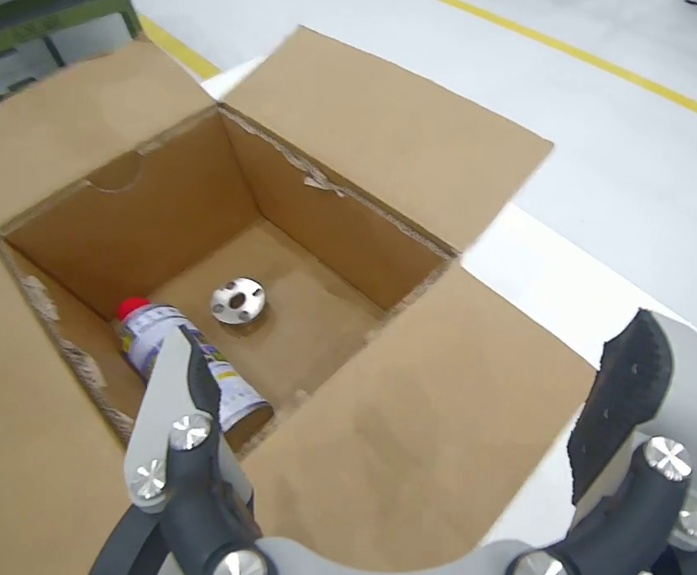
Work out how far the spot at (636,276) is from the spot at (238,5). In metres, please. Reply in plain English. The spot at (636,276) and the spot at (238,5) sit about 2.385 metres from each other.
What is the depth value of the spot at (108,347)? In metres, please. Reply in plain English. The camera sees the spot at (108,347) at a depth of 0.370 metres.
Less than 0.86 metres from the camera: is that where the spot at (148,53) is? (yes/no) yes
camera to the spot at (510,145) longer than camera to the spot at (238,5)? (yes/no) no
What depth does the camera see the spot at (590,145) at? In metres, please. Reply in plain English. The z-distance from the camera to the spot at (590,145) is 1.430 metres.
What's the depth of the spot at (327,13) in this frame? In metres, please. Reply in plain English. Looking through the camera, the spot at (327,13) is about 2.164 metres away.
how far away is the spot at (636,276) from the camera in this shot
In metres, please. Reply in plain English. The scene depth at the spot at (636,276) is 1.082 metres.
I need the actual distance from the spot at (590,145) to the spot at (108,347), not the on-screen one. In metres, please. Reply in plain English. distance from the spot at (590,145) to the spot at (108,347) is roughly 1.653 metres
